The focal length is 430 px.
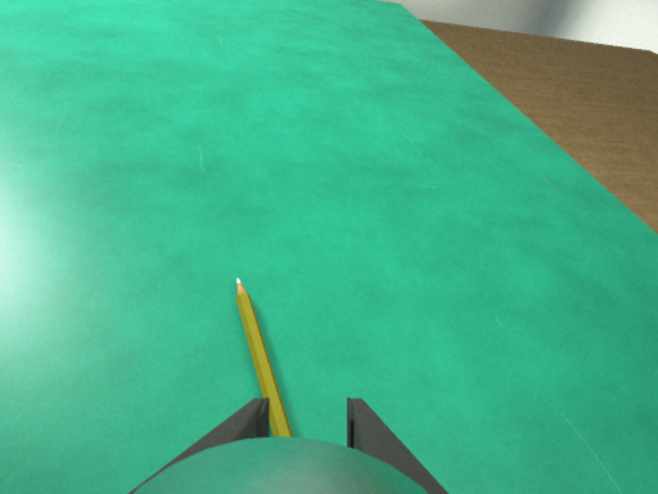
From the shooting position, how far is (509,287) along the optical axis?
256 millimetres

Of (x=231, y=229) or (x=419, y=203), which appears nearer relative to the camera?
(x=231, y=229)

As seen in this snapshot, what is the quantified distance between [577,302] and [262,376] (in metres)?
0.192

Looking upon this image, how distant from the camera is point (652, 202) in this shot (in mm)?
1997

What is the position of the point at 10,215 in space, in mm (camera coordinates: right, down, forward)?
(-178, -18, 240)

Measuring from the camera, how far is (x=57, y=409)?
16.3 centimetres

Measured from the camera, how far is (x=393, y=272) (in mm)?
251

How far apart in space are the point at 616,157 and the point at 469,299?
2629 mm

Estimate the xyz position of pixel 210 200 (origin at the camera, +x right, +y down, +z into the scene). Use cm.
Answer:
(-7.7, -3.0, 27.9)

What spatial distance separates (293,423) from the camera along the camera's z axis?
0.567 ft

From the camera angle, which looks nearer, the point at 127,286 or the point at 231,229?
the point at 127,286

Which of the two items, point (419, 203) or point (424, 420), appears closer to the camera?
point (424, 420)

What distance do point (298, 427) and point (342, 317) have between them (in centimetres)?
6.3

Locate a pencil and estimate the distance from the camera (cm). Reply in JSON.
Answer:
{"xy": [262, 364], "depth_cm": 18.3}

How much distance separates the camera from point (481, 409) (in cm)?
19.0

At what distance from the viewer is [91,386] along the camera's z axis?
172mm

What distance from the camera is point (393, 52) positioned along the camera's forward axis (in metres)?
0.607

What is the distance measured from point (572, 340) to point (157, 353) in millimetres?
211
